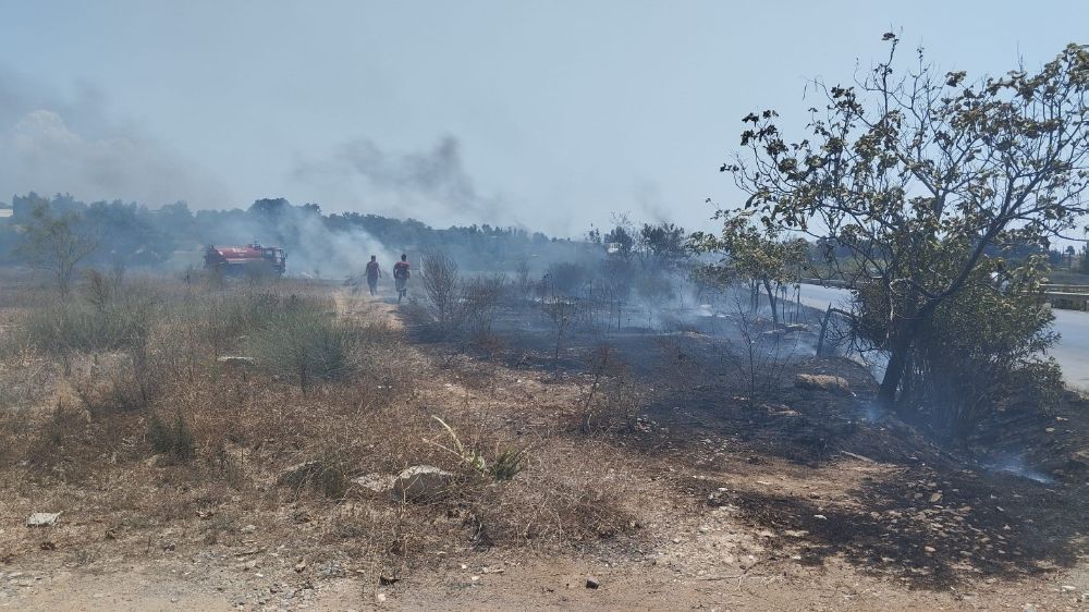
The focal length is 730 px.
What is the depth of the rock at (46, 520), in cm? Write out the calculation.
Edges: (27, 519), (58, 519)
Actual size ~ 20.5 cm
Apparent size = 58 - 27 = 31 px
Distance = focal length * actual size / apparent size = 730 * 20.5 / 31 = 482.7 cm
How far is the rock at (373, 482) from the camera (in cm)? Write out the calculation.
Edges: (351, 481), (394, 481)
Actual size ~ 31.8 cm
Apparent size = 394 - 351 = 43 px
Distance = focal length * actual size / apparent size = 730 * 31.8 / 43 = 539.9 cm
